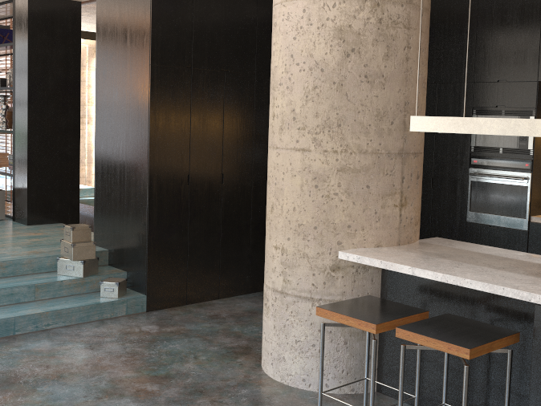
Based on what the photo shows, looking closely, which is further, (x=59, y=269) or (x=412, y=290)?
(x=59, y=269)

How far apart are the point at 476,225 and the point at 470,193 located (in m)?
0.32

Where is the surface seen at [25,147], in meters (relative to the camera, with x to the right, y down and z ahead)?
(-2.74, -0.63, 8.17)

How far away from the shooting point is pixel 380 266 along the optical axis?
4107 mm

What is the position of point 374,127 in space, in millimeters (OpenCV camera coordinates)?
(650, -469, 4408)

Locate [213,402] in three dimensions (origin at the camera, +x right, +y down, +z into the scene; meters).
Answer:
(-0.35, 1.22, 4.44)

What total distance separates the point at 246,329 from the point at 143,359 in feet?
3.46

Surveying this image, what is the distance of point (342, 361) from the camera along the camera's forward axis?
4.57m

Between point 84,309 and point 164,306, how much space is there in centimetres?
76

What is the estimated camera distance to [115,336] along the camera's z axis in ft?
18.7

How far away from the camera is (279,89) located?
466 cm

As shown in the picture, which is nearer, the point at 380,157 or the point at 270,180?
the point at 380,157

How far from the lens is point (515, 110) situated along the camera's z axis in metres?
6.38

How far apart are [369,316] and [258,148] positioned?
347 centimetres

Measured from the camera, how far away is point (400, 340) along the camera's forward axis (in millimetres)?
4452

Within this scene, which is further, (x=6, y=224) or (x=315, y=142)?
(x=6, y=224)

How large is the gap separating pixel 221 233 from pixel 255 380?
227 centimetres

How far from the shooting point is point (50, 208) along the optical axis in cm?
838

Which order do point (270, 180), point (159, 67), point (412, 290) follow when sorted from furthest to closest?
point (159, 67) > point (270, 180) > point (412, 290)

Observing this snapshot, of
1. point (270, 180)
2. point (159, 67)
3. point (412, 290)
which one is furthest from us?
point (159, 67)

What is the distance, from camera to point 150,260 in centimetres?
639

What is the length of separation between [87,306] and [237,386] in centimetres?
190

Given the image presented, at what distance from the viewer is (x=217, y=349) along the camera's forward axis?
17.8ft
